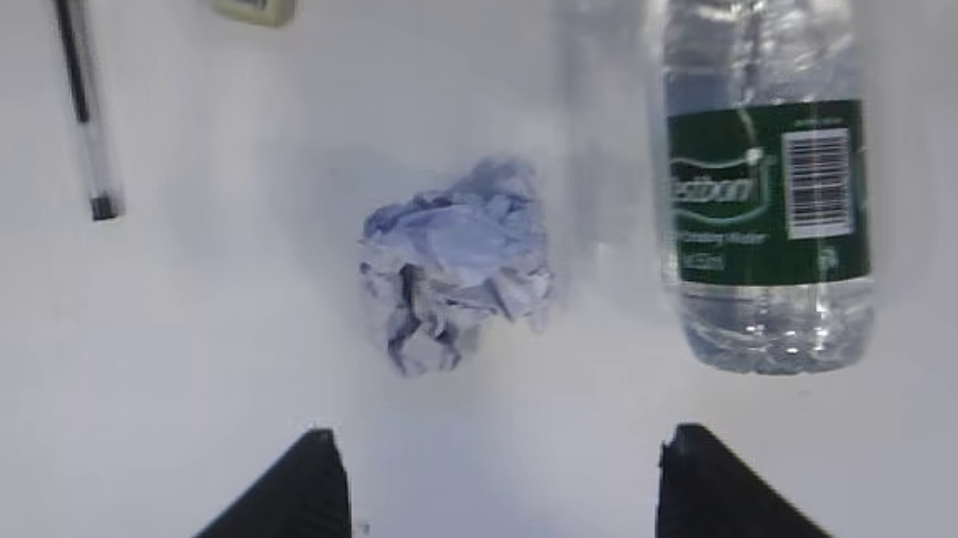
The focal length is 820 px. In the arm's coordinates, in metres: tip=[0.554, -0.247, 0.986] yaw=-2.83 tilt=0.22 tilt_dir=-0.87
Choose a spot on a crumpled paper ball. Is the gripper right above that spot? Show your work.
Crumpled paper ball: pixel (455, 262)
Spot straight below the gripper: (527, 265)
Offset right in the picture ≈ -0.020 m
Offset up in the picture ≈ 0.004 m
Picture right, in the arm's axes = (cos(yaw), sin(yaw)) = (cos(-2.83), sin(-2.83)) = (-0.952, -0.307)
Picture up, in the arm's axes = (-sin(yaw), cos(yaw)) = (0.307, -0.952)
Move = offset right × picture right + offset up × picture up = -0.020 × (-0.952, -0.307) + 0.004 × (0.307, -0.952) = (0.020, 0.002) m
New position = tip + move = (0.554, -0.247) + (0.020, 0.002) = (0.574, -0.245) m
Length of the move = √(0.020² + 0.002²) = 0.02010 m
Lined up (within 0.02 m)? 0.02010 ≥ 0.02, so no
